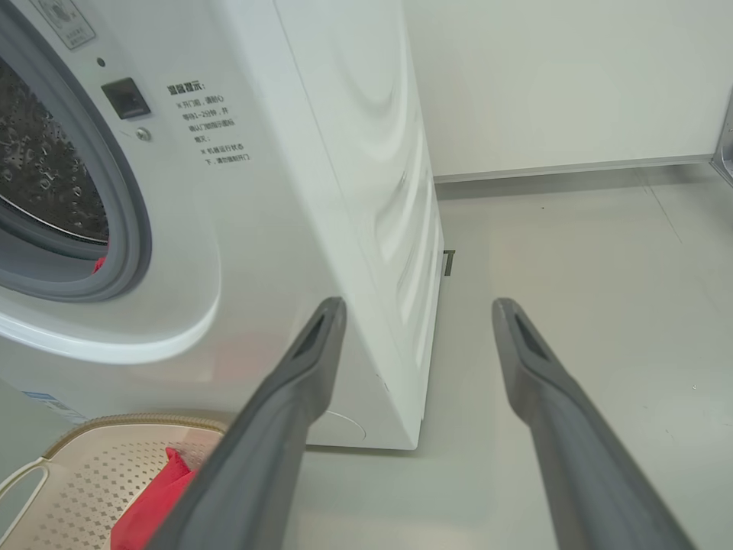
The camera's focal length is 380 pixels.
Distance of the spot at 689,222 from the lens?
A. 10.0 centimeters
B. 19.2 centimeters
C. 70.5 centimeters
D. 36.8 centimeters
C.

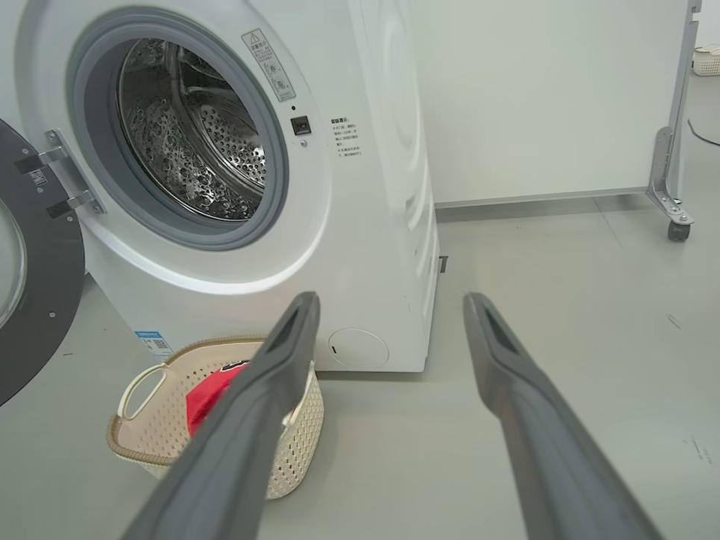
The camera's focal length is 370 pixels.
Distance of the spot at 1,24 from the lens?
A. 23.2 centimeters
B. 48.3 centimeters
B.

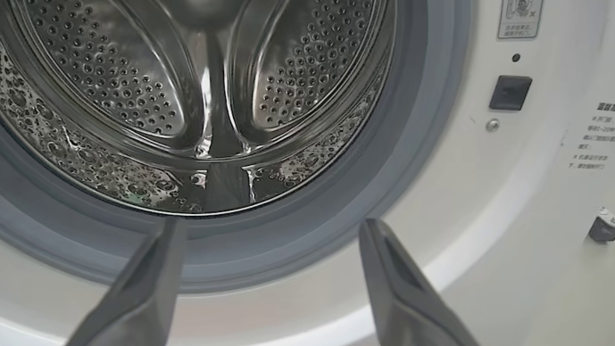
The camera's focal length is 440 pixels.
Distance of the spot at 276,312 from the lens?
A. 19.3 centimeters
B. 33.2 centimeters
B.

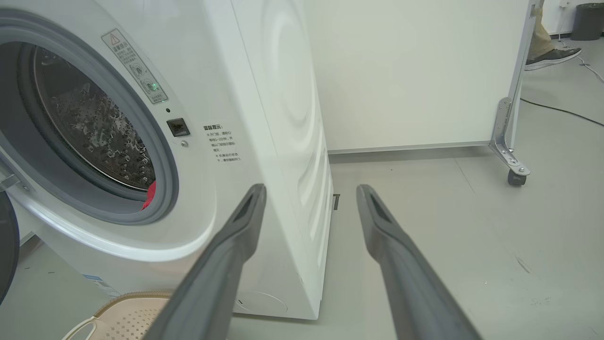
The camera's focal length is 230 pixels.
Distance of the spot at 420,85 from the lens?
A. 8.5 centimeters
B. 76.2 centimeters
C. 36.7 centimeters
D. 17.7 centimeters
B.

